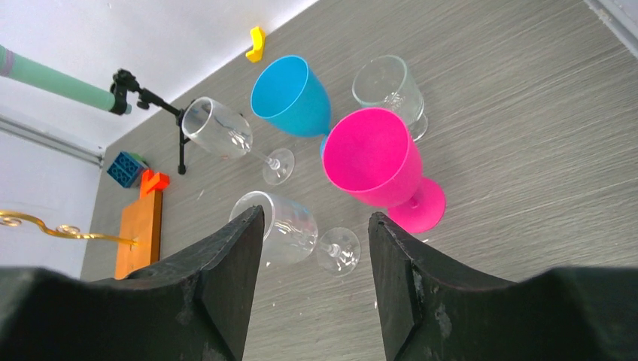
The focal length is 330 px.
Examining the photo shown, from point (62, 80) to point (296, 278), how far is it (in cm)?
44.7

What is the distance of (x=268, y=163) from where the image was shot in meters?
0.579

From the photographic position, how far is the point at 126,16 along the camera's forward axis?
0.673m

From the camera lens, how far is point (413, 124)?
0.423 meters

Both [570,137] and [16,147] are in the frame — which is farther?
[16,147]

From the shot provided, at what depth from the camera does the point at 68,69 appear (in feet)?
2.487

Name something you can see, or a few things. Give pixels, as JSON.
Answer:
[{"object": "nearby clear glass", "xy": [218, 126]}]

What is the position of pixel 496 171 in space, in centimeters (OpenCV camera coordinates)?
(20.5, -1.1, 37.9)

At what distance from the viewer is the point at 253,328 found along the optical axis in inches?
18.83

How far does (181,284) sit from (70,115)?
1.063 meters

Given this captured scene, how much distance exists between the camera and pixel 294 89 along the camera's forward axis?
1.412 ft

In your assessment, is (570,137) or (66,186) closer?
(570,137)

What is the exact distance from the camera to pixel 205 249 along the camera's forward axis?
0.315 feet

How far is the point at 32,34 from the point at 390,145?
806mm

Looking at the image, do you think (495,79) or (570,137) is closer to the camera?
(570,137)

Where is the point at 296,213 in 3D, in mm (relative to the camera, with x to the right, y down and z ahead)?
(-25, 32, 323)

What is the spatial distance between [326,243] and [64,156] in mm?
925

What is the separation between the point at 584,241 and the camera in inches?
12.36
